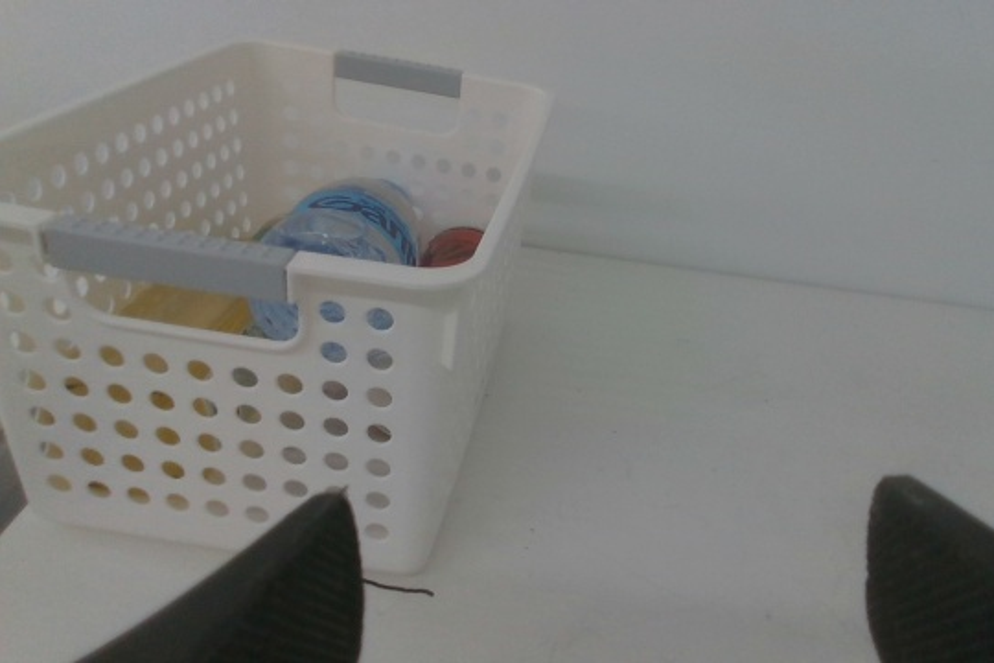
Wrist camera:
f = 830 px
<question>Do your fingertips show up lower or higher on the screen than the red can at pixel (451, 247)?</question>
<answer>lower</answer>
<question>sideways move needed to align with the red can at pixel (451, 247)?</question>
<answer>8.1 centimeters left</answer>
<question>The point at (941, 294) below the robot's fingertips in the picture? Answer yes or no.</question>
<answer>no</answer>
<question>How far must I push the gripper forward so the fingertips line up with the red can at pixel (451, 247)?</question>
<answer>about 36.7 centimeters</answer>
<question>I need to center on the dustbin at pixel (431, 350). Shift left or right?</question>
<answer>left</answer>
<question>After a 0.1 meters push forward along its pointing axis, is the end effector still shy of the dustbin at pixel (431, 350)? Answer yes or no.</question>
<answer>yes</answer>
